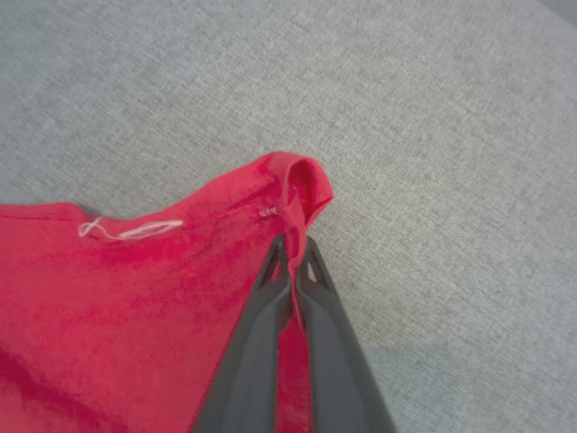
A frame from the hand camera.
How far is the spot at (178, 255) from the spot at (514, 388)?
(A) 337mm (B) 164mm
Answer: B
From where this photo was taken, how far away is the spot at (514, 388)?
(A) 210mm (B) 328mm (C) 134mm
Answer: C
Depth of the spot at (428, 120) from the viewer?
(A) 246mm (B) 735mm (C) 425mm (D) 142mm
Answer: D
how far is the spot at (404, 373) from the spot at (428, 120) in real life
(A) 117mm (B) 520mm (C) 247mm
Answer: A
depth from camera for the spot at (404, 373)
(A) 35mm (B) 67mm (C) 131mm
Answer: C
I'm wondering how far the spot at (84, 79) is from the spot at (339, 137).
(A) 122mm (B) 200mm (C) 330mm
Answer: A
